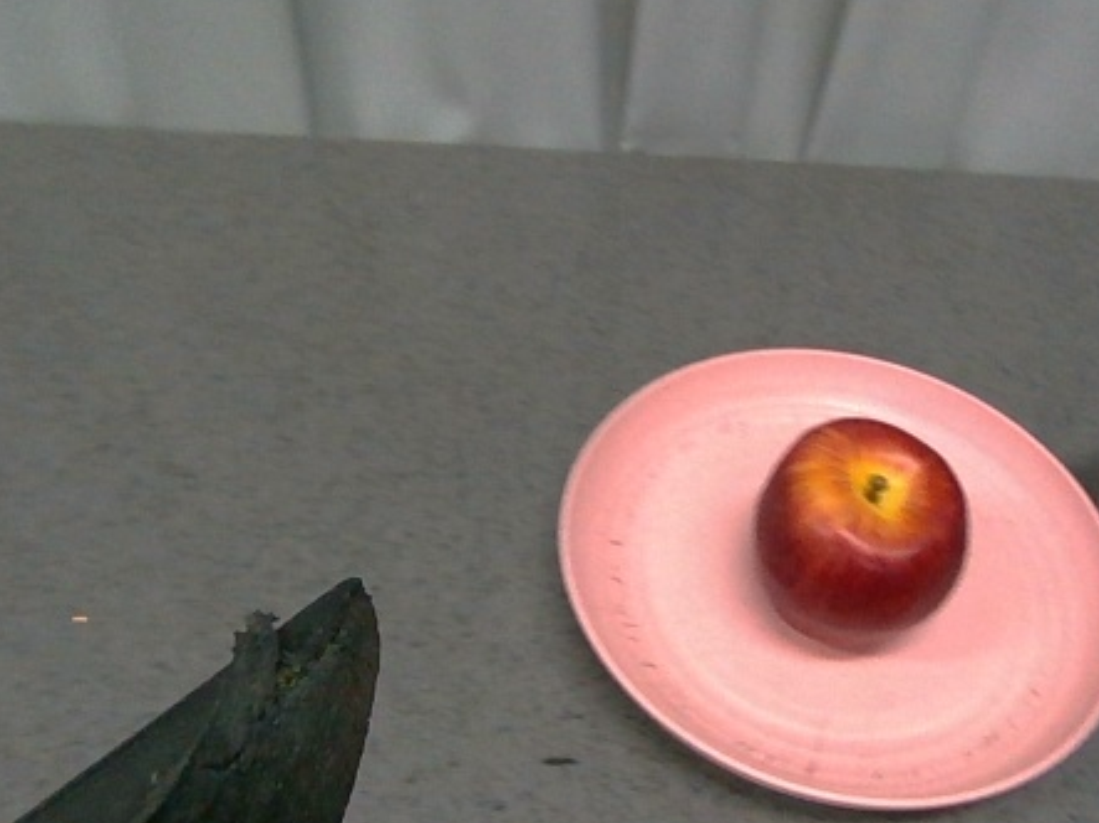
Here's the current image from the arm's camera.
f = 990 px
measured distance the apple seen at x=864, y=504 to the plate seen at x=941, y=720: 0.091 metres
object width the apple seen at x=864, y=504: 0.074 metres
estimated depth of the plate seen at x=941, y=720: 0.367 metres
